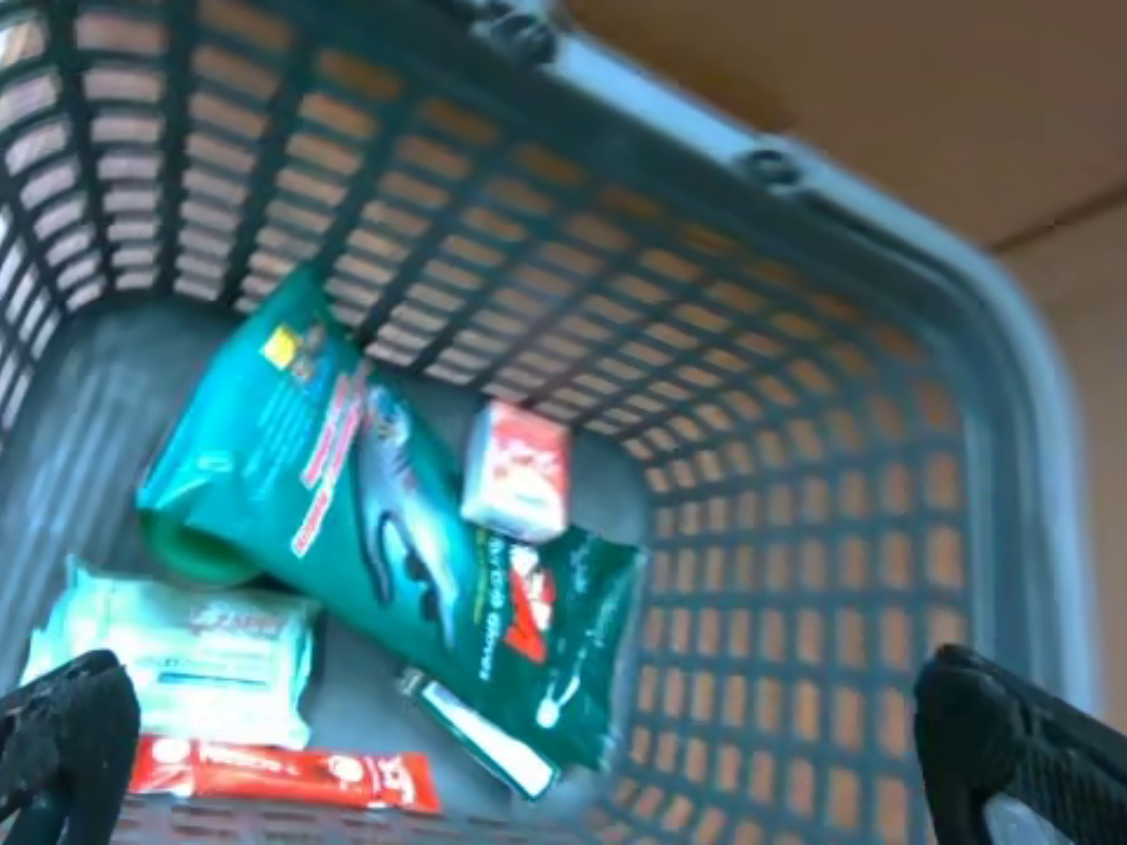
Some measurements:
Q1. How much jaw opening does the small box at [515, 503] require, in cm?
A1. 5.8 cm

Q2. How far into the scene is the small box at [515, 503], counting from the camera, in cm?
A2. 40.7 cm

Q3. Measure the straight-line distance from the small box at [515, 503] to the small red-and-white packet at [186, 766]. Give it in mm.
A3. 193 mm

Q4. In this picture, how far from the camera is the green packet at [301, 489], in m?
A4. 0.312 m

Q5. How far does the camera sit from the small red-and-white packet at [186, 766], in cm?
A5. 32.3 cm

